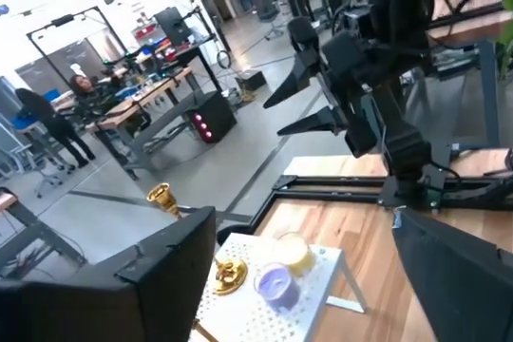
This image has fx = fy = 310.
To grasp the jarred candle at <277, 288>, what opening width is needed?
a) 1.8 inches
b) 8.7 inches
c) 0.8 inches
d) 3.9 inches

a)

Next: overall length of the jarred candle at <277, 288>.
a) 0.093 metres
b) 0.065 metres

b)

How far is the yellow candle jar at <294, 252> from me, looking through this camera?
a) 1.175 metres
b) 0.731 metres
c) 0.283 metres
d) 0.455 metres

d)

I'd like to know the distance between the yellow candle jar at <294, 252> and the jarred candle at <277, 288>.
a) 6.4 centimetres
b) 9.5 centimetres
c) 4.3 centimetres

a)

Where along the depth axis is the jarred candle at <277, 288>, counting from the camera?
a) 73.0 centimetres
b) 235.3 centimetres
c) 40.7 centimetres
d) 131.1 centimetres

c)

